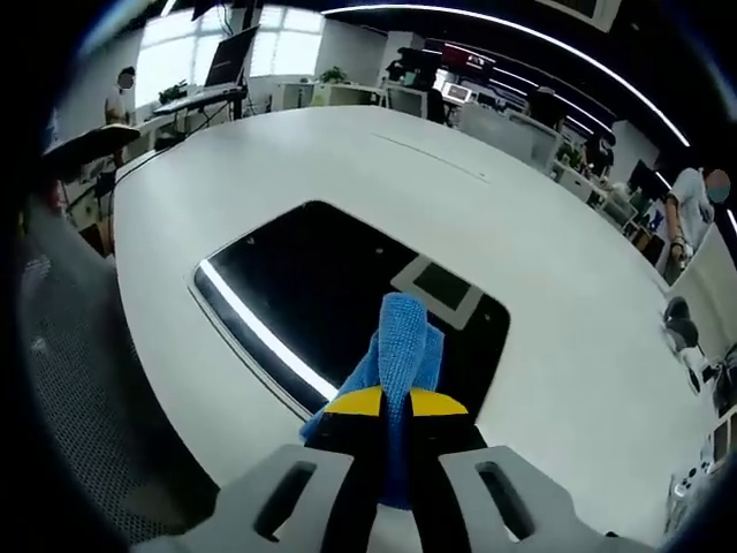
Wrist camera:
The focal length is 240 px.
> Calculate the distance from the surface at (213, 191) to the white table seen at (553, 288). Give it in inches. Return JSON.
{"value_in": 17.1}
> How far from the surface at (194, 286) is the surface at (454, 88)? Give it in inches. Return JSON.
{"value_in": 123.0}
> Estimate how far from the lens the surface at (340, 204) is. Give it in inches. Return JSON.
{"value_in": 10.2}
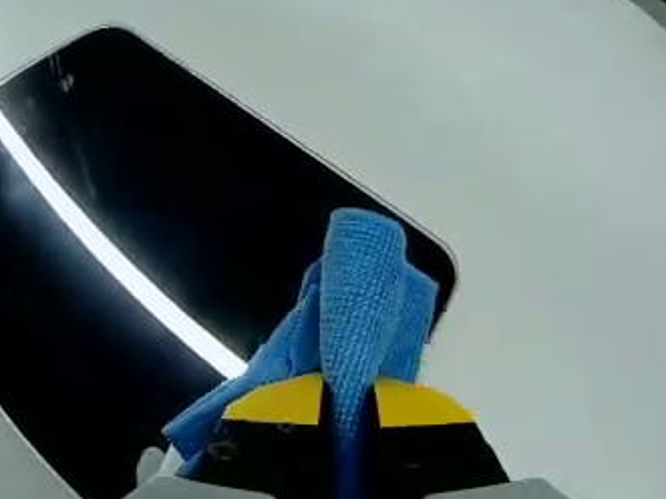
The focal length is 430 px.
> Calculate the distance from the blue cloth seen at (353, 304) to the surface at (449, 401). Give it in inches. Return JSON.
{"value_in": 1.5}
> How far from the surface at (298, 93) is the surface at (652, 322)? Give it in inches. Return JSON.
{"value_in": 9.3}
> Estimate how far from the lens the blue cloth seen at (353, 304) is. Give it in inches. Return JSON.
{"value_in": 4.6}
